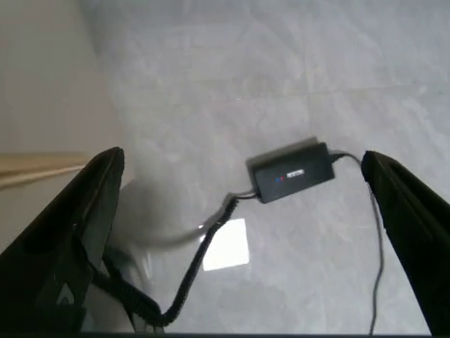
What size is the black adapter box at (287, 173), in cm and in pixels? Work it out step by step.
Real size ≈ 20.0 cm
Opposite edges: (254, 185), (329, 160)
Size in the image = √((329 - 254)² + (185 - 160)²) = 79 px
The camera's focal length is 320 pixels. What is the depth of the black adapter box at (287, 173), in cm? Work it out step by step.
Distance from the camera = focal length × real size / size in the image = 320 × 20.0 / 79 = 81.0 cm
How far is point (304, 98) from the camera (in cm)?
83.6
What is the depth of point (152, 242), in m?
0.80
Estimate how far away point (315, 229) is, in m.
0.86
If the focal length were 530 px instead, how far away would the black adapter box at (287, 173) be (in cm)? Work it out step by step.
Distance from the camera = focal length × real size / size in the image = 530 × 20.0 / 79 = 134.2 cm
